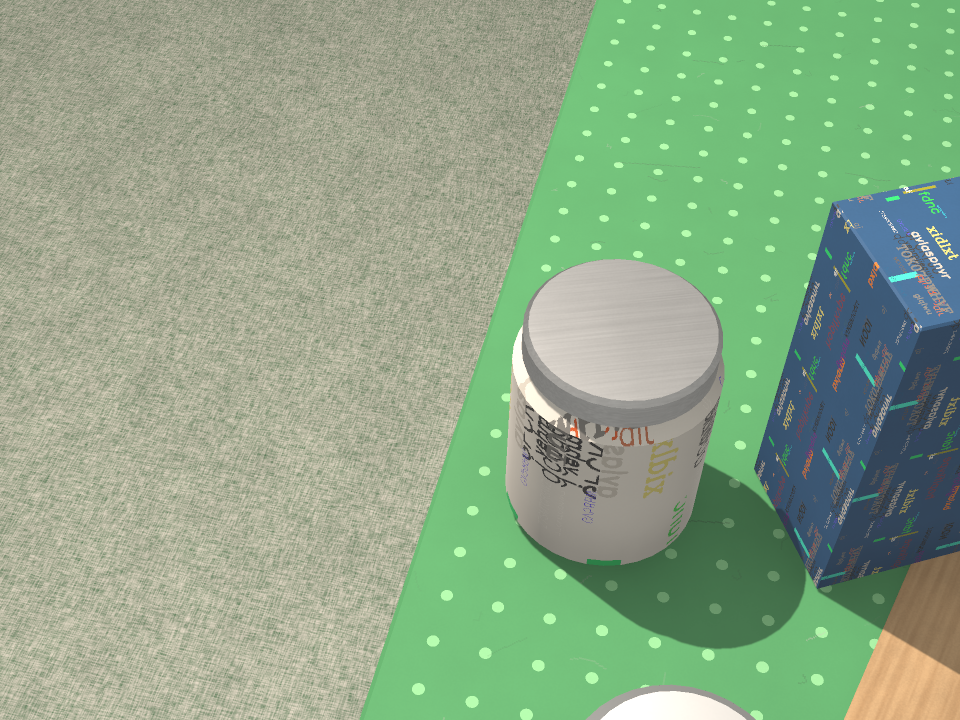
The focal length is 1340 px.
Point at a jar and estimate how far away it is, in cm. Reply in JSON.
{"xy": [611, 410], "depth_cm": 47.5}
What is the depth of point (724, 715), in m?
0.380
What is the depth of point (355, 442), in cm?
167.6
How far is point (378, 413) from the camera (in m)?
1.707
